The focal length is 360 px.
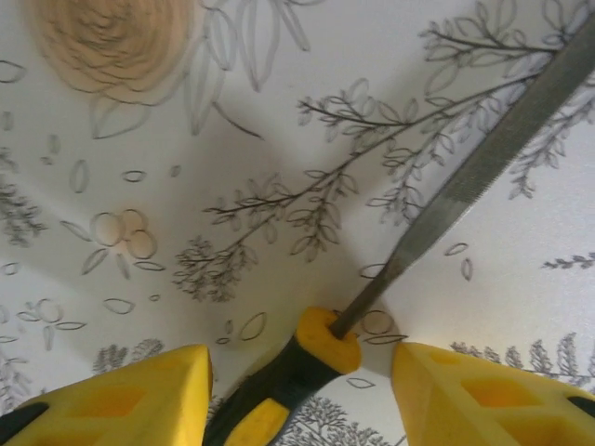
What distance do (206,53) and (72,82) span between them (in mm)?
33

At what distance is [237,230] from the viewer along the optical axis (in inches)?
3.41

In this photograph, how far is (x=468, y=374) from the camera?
0.236 feet

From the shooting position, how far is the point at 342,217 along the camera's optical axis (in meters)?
0.081

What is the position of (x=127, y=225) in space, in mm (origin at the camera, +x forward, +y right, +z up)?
(91, -44, -1)

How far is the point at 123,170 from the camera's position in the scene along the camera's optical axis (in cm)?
8.6

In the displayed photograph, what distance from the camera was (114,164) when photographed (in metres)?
0.086

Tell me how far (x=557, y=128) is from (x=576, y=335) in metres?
0.047

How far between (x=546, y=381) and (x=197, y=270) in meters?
0.079

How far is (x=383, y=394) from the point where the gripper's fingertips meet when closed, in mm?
23

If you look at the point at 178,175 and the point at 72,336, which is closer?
the point at 178,175

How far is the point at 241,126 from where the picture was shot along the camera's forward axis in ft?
0.256

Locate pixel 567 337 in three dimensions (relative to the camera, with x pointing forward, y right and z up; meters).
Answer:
(0.081, 0.061, -0.026)

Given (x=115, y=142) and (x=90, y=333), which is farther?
(x=90, y=333)

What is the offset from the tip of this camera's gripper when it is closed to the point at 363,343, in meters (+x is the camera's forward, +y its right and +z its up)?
(-0.002, 0.015, 0.005)

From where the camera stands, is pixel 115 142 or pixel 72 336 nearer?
pixel 115 142

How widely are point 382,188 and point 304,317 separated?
0.119 ft

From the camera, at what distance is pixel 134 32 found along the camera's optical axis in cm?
7.5

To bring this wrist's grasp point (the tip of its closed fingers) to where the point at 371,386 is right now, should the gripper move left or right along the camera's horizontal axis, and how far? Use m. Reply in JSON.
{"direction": "right", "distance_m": 0.018}

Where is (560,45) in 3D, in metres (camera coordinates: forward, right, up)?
(0.063, 0.046, 0.031)

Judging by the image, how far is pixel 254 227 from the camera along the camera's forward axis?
8.6 cm

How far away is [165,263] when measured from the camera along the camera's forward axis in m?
0.093

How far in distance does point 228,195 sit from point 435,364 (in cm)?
5.9

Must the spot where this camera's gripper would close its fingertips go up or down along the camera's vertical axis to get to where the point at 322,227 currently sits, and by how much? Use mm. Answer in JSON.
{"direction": "up", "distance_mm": 35}
